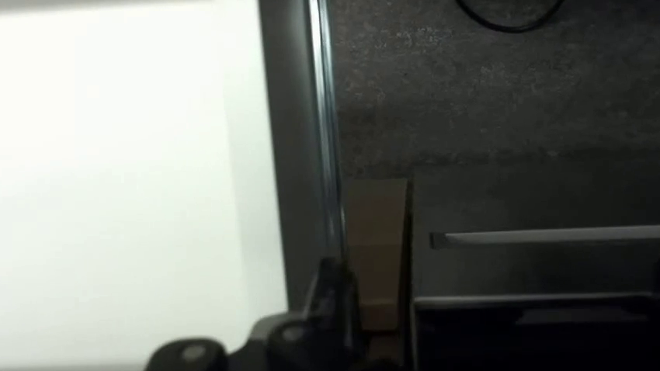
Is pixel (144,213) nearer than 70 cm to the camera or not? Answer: yep
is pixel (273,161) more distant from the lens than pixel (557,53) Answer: nope
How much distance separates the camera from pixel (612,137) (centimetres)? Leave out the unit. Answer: 93.2
